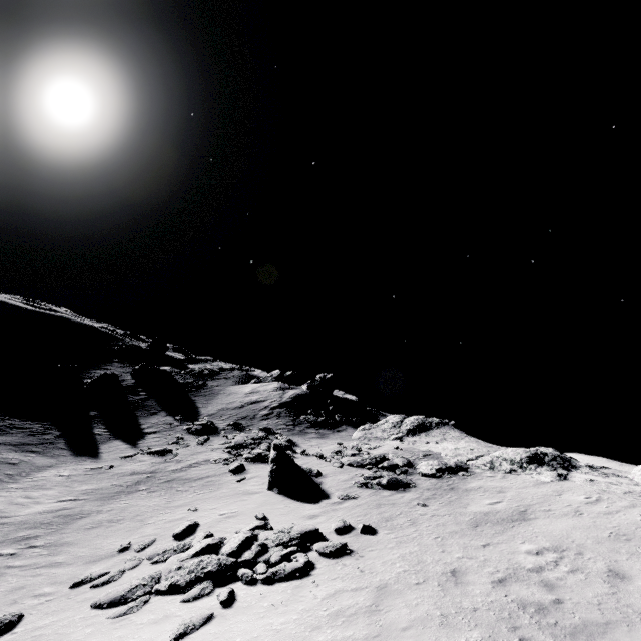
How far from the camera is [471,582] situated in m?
8.48

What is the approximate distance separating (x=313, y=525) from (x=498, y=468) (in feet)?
42.5

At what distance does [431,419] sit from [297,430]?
42.4 ft

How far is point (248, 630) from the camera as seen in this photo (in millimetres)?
7379

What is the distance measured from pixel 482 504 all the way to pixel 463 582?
274 inches

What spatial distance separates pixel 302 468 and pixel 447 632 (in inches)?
556

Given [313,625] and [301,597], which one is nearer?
[313,625]

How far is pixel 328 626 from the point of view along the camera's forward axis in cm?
717

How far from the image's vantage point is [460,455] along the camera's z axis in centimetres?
2208

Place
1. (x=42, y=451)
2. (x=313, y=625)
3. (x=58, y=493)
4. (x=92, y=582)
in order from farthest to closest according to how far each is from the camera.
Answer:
(x=42, y=451)
(x=58, y=493)
(x=92, y=582)
(x=313, y=625)

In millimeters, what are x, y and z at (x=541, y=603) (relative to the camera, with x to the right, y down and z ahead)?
(5200, 6662, 7547)

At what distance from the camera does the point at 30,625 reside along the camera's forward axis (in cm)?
882

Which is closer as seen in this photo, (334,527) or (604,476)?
(334,527)

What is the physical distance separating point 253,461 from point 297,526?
11.7m

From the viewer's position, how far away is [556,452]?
2122 centimetres

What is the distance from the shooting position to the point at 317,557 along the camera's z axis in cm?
1061

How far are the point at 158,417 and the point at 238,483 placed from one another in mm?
17930

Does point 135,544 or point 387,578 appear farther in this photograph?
point 135,544

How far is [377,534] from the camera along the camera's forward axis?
11.8 metres

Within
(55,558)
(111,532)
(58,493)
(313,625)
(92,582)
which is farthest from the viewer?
(58,493)

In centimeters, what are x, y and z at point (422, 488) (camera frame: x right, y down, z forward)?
(530, 875, 1672)

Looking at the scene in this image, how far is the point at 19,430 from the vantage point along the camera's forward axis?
83.9ft

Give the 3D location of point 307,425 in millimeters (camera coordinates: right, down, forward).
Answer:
(-1245, 10409, 31875)
